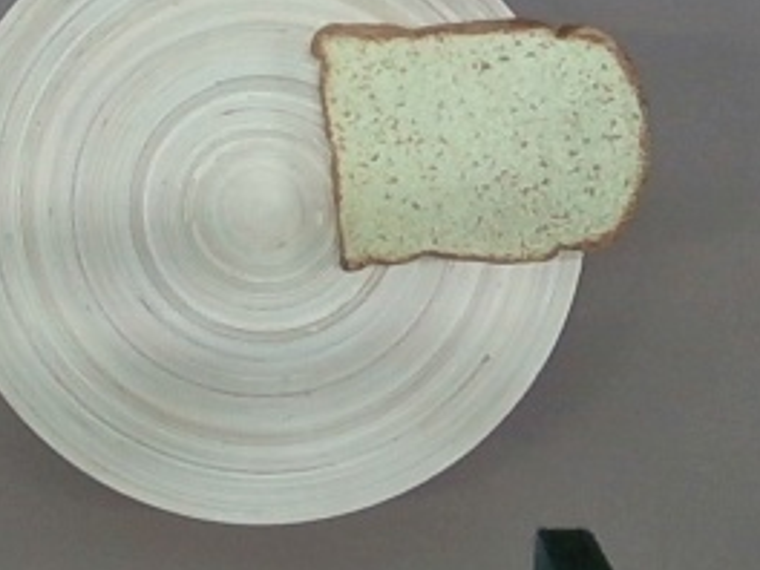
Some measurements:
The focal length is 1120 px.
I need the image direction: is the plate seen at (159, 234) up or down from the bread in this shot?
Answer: down
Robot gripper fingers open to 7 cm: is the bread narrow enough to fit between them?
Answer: No
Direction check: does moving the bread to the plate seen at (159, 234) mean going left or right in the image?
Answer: left
